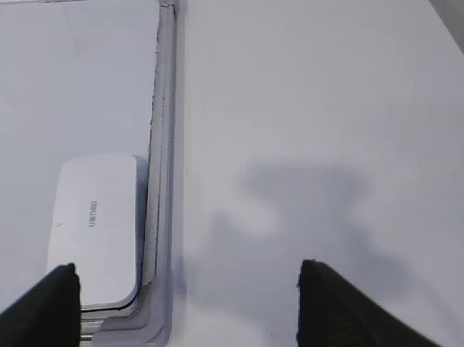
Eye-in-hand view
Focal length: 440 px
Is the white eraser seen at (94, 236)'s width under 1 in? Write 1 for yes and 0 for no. 0
